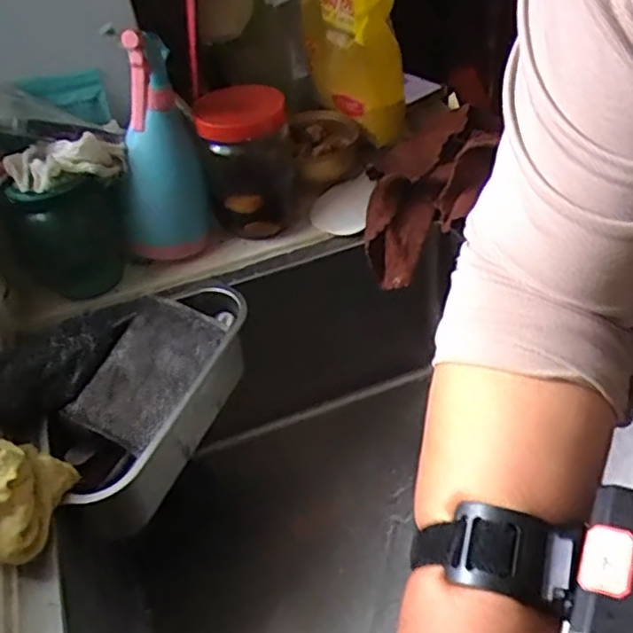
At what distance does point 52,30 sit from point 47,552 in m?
0.382

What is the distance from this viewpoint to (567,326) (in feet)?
1.045

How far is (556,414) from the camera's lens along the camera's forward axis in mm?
306

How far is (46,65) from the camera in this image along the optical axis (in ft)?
1.919

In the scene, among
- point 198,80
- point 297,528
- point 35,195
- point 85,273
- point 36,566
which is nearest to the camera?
point 36,566

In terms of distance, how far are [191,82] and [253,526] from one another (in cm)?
46.7

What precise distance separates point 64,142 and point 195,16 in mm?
180

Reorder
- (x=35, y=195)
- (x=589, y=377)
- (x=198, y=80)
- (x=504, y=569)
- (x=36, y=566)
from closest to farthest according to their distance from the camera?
(x=504, y=569), (x=589, y=377), (x=36, y=566), (x=35, y=195), (x=198, y=80)

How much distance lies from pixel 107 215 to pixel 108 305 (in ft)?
0.265

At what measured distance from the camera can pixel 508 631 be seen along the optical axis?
0.274m

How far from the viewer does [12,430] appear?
1.584ft

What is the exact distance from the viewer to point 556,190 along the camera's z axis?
0.278 m

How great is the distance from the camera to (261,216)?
62.6cm

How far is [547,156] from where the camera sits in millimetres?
276

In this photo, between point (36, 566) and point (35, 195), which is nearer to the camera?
point (36, 566)

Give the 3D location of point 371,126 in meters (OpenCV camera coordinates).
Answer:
(0.058, -0.199, 0.694)

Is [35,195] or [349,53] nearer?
[35,195]

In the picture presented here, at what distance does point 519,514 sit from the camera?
11.43 inches

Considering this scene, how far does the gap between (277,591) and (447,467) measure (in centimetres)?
46.3

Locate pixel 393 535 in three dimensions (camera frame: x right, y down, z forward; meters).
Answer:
(0.073, 0.208, 0.630)

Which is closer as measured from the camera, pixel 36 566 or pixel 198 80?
pixel 36 566

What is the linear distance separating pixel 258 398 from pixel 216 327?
0.619 ft

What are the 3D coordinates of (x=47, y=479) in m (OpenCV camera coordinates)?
(-0.182, 0.110, 0.448)
